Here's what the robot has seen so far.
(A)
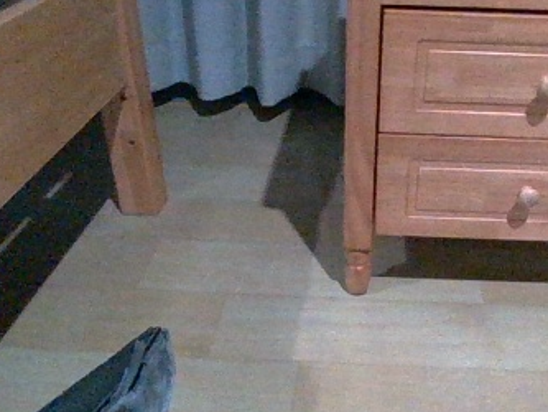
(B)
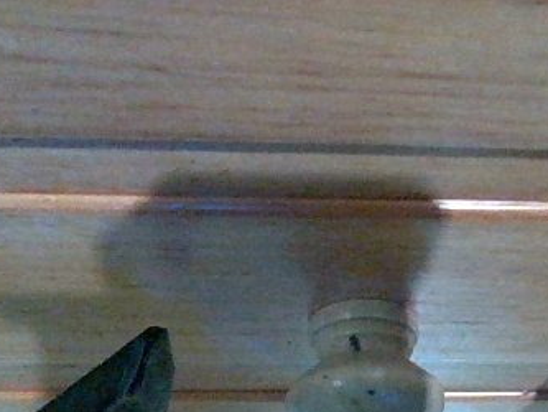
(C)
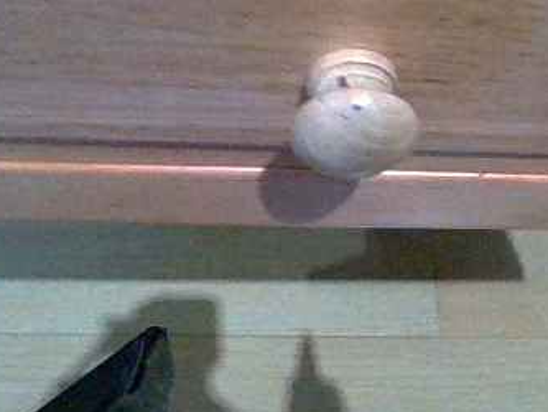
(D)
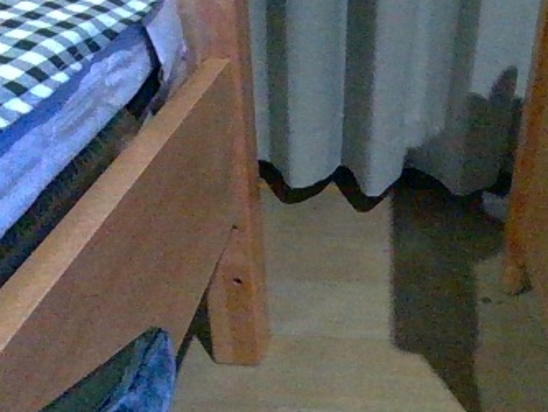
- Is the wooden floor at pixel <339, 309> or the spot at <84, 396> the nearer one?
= spot at <84, 396>
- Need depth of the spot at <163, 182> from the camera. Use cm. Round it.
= 44
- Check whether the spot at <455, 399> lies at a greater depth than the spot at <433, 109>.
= no
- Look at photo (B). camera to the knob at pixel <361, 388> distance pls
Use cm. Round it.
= 9
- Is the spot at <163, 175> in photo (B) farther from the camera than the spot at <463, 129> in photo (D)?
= no
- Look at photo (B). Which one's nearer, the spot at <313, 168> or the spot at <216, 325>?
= spot at <313, 168>
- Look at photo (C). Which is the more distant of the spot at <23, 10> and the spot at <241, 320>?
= spot at <241, 320>
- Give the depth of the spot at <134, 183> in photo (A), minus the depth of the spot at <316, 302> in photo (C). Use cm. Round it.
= 59
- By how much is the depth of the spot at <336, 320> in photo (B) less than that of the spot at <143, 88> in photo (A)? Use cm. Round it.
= 87
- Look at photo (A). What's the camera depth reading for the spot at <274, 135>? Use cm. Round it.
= 132
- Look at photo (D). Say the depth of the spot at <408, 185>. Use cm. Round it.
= 119
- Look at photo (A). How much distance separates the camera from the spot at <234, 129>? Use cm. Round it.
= 135
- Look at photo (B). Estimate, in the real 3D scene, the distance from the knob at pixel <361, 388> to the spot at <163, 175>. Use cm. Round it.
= 4
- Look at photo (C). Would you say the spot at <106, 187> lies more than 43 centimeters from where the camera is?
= no
